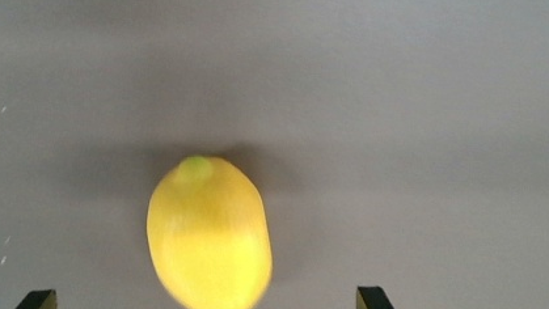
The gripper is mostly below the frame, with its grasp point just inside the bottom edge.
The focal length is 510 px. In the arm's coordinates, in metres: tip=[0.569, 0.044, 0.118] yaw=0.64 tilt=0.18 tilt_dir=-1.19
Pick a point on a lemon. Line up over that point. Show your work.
Lemon: pixel (208, 237)
Where the gripper would land: (225, 179)
Error right in the image ~ -0.007 m
Error up in the image ~ -0.021 m
Image right, in the arm's axes = (cos(yaw), sin(yaw)) = (cos(0.64), sin(0.64)) = (0.802, 0.597)
Image up, in the arm's axes = (-sin(yaw), cos(yaw)) = (-0.597, 0.802)
Move = error right * image right + error up * image up = -0.007 * (0.802, 0.597) + (-0.021) * (-0.597, 0.802) = (0.007, -0.021) m
New position = tip + move = (0.569, 0.044) + (0.007, -0.021) = (0.576, 0.023) m
Length of the move = sqrt(0.007**2 + (-0.021)**2) = 0.022 m
Lined up already (within 0.02 m)? 0.022 >= 0.02, so no
